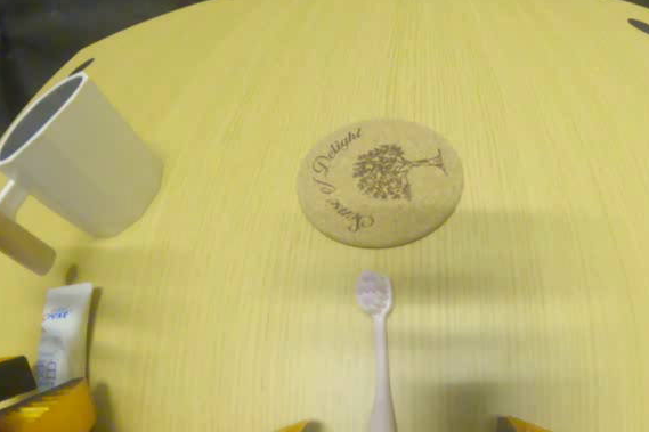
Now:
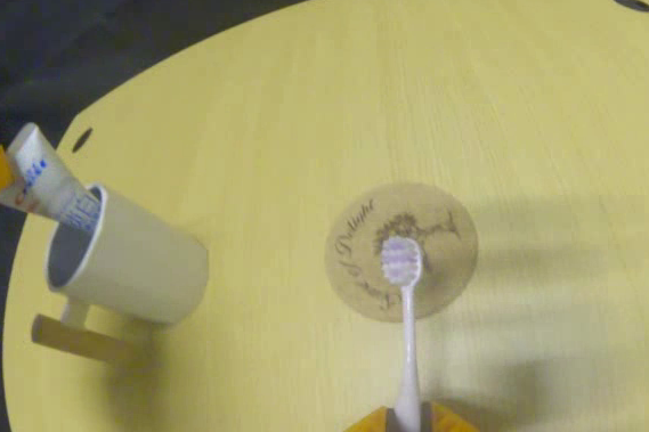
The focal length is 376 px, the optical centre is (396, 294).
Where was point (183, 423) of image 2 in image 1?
[94, 344]
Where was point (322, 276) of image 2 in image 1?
[289, 194]
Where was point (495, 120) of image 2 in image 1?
[496, 88]
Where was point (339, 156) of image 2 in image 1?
[334, 94]
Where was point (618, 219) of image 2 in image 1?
[607, 188]
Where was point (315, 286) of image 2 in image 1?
[279, 203]
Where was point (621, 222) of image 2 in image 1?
[609, 191]
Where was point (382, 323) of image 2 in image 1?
[346, 246]
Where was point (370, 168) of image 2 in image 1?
[363, 106]
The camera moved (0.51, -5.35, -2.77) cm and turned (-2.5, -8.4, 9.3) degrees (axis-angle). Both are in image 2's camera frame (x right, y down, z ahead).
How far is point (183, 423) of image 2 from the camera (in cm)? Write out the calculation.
Same point in image 1: (94, 344)
Lens distortion: too large to triangulate
Depth by eye: about 23.1 cm
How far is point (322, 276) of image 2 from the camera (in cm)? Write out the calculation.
Same point in image 1: (289, 194)
Lens distortion: too large to triangulate
Depth by eye: about 24.0 cm
